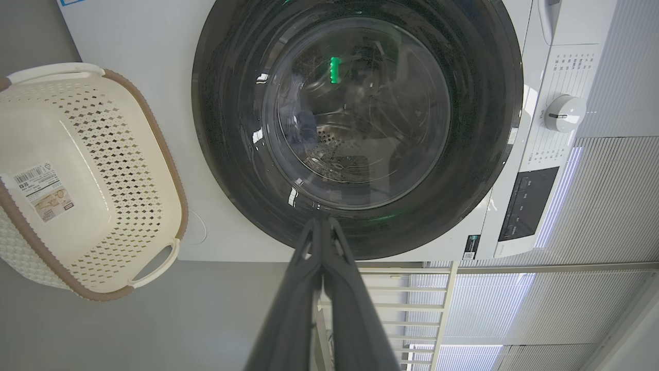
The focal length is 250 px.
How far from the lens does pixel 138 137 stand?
0.41 m

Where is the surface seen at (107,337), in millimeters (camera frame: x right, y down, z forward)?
(-400, 284, 438)

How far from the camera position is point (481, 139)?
0.34 metres

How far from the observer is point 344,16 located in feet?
1.10

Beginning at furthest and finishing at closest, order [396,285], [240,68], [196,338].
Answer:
[396,285], [196,338], [240,68]

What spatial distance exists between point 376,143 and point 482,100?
0.16 meters

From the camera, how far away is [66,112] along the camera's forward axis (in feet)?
1.21

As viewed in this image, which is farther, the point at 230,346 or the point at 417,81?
the point at 230,346

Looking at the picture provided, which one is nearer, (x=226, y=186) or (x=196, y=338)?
(x=226, y=186)

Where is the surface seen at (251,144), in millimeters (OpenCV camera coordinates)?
(-121, -59, 401)

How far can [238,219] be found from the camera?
508 millimetres

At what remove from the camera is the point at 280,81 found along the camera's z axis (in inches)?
15.64

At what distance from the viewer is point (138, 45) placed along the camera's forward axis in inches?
14.55

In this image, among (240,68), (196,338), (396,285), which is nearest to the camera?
(240,68)

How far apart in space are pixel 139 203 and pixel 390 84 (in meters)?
0.49

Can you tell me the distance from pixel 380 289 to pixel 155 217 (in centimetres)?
160.6

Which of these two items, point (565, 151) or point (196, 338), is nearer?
point (565, 151)

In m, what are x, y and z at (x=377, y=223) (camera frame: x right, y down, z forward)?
(0.087, 0.074, 0.435)

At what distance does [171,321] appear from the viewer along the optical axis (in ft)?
1.96

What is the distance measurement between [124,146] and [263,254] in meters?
0.33

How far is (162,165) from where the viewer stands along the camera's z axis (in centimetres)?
43.3

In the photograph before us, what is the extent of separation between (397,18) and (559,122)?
266 mm

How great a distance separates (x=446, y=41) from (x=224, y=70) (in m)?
0.30
